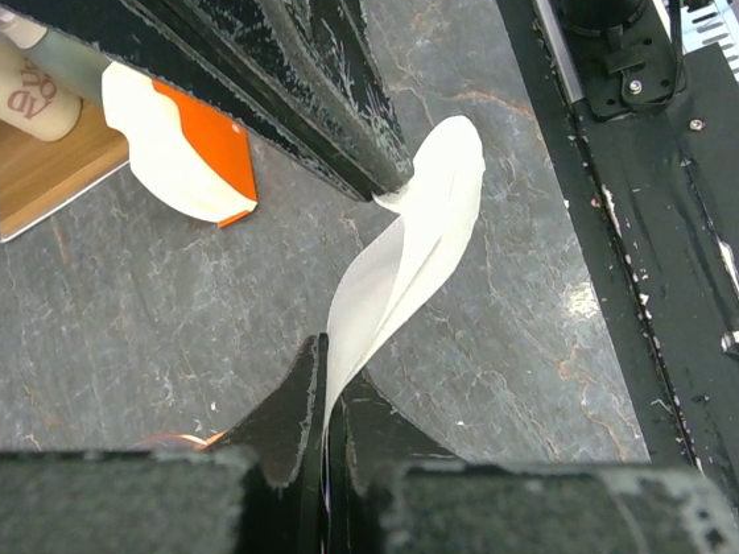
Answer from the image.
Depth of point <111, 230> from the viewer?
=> Roughly 0.636 metres.
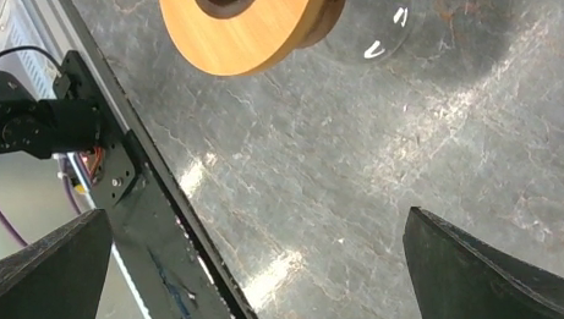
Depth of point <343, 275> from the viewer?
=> Roughly 0.421 metres.
